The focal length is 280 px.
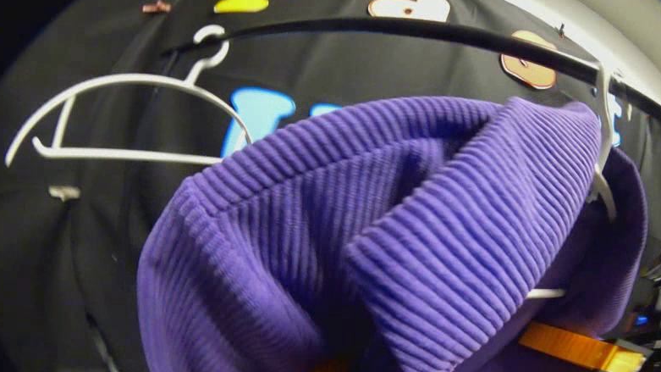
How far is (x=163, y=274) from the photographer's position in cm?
7.7

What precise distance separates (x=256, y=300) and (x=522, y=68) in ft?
2.84

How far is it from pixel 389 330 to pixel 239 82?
0.68 metres

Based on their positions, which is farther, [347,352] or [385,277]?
[347,352]

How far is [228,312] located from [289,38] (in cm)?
70.3

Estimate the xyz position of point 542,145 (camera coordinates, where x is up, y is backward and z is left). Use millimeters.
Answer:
(18, -66, -66)

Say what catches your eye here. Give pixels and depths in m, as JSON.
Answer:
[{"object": "purple ribbed knit garment", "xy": [352, 251], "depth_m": 0.064}]

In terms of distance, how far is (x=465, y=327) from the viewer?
5.1cm

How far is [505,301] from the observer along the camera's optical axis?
0.05 m

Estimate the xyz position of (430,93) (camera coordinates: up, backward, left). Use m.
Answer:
(0.256, -0.580, -0.226)

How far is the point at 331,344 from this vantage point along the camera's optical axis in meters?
0.09

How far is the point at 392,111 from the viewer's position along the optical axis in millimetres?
76

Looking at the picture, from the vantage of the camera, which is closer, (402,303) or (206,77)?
(402,303)

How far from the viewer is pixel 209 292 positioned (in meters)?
0.08

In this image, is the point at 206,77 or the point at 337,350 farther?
the point at 206,77

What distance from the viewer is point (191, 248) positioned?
0.07 metres

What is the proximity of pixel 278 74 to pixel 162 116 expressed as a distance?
0.32 metres

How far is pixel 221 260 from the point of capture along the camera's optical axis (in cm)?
7.1
